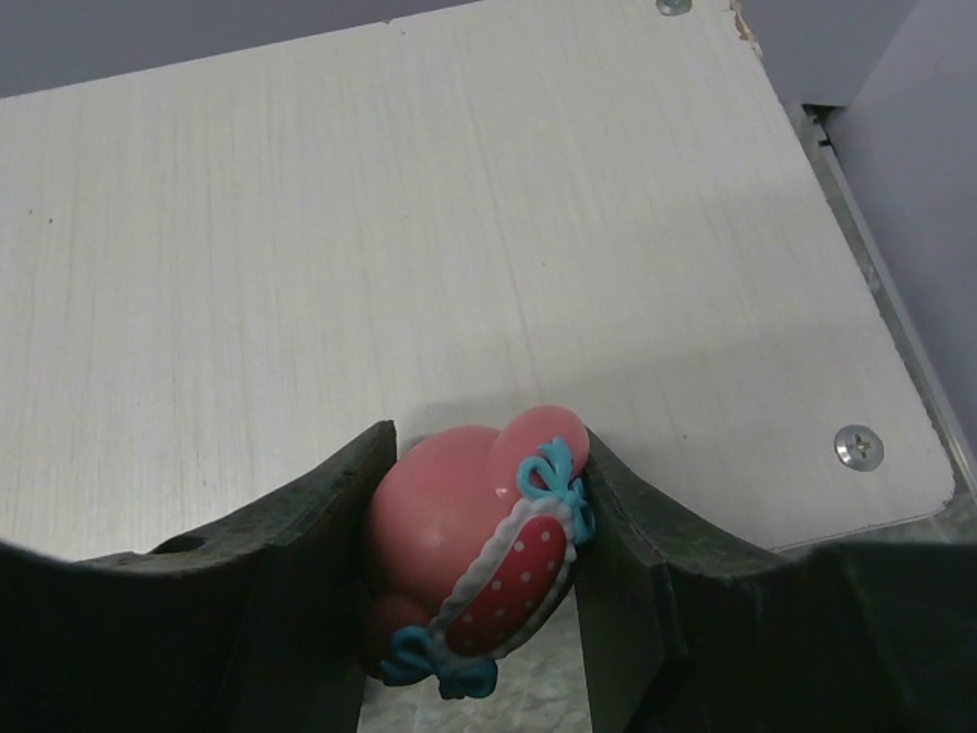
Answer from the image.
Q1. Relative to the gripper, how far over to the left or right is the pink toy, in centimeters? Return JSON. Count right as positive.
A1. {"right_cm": 0.2}

